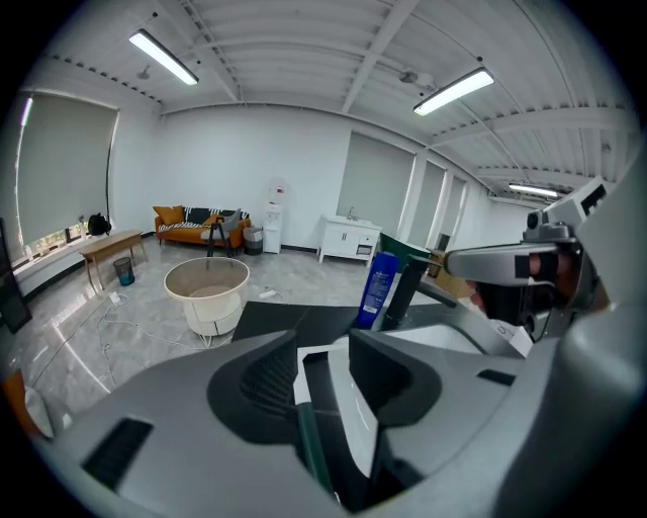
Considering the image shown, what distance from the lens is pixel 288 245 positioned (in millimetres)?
2921

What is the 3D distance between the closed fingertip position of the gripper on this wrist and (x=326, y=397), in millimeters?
171

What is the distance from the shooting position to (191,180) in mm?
2140

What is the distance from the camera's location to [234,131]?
6.513 feet

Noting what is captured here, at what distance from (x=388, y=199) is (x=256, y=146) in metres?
2.752

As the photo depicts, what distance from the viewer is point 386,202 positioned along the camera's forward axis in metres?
2.974

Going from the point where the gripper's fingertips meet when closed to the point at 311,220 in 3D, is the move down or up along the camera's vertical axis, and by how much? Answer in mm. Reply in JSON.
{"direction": "up", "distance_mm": 780}

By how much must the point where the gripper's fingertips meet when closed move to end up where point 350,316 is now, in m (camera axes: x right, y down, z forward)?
(0.059, 0.094, 0.263)

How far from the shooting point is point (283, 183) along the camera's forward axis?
2318mm

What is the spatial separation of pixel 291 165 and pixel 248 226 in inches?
52.08

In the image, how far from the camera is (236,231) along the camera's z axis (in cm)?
213.8

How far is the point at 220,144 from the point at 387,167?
10.518 feet

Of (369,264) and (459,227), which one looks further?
(459,227)

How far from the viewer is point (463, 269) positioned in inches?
4.33

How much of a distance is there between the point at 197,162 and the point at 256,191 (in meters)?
1.328

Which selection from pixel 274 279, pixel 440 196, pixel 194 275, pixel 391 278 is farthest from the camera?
pixel 440 196

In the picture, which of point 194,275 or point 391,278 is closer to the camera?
point 391,278

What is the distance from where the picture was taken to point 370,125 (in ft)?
7.560

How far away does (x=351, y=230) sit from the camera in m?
2.502

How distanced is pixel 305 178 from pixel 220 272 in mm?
2119

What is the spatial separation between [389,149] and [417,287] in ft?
11.062

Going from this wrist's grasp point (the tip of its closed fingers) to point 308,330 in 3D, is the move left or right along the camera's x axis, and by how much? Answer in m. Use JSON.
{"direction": "left", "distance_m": 0.041}

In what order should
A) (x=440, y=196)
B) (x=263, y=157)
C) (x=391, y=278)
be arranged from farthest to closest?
(x=440, y=196), (x=263, y=157), (x=391, y=278)

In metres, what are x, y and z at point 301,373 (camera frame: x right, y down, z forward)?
(-0.032, 0.163, 0.184)

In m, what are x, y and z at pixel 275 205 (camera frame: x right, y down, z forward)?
(-0.797, -0.864, 2.357)

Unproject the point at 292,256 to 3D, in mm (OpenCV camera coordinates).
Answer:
(-561, -39, 2669)

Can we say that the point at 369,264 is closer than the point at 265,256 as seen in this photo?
No
